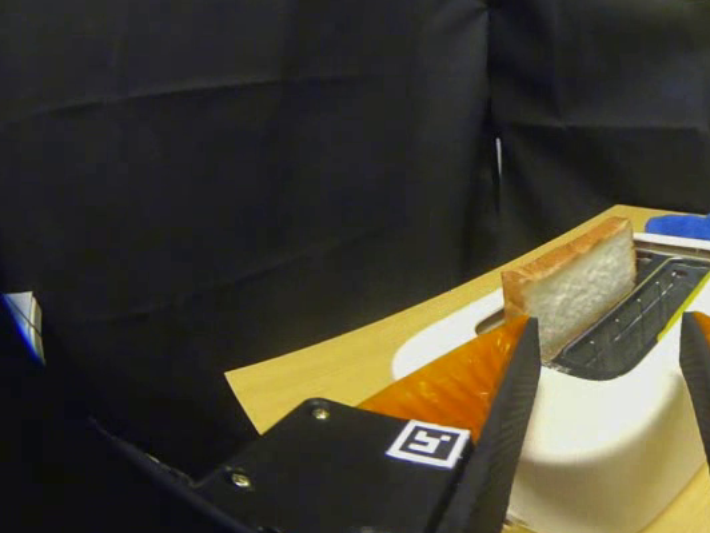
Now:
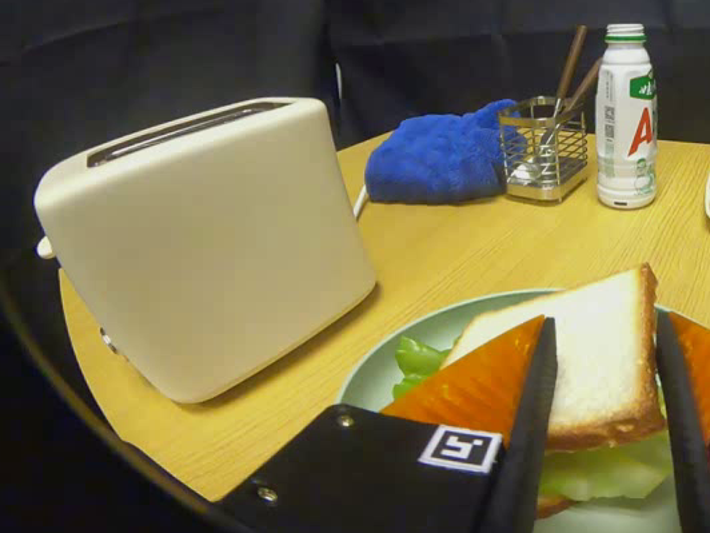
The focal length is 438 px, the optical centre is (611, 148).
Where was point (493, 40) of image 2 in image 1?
[701, 131]
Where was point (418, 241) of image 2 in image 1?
out of view
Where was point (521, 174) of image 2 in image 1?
out of view
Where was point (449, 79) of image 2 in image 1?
[649, 165]
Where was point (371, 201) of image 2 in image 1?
hidden
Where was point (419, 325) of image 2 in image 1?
out of view
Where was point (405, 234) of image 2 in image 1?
hidden
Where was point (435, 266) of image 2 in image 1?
out of view
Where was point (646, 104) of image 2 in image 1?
out of view
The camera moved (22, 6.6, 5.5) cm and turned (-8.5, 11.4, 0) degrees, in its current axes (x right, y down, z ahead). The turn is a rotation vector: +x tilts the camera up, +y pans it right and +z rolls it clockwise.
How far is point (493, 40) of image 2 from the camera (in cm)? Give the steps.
Same point in image 1: (701, 131)
Lens distortion: too large to triangulate
Depth ≈ 74.6 cm
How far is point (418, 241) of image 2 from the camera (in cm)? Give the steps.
Same point in image 1: out of view, so can't triangulate
Depth ≈ 37.7 cm
